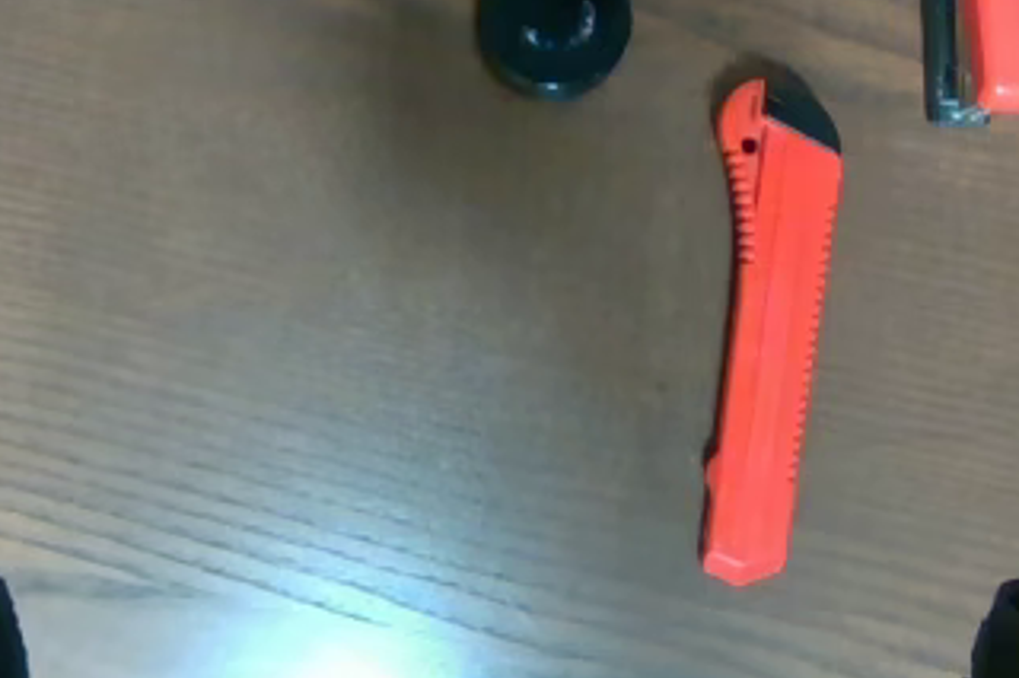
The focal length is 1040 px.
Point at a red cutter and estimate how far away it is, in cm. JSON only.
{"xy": [775, 128], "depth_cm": 30.7}
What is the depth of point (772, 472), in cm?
30.3
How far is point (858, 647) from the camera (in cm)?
31.1
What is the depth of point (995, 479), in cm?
31.7
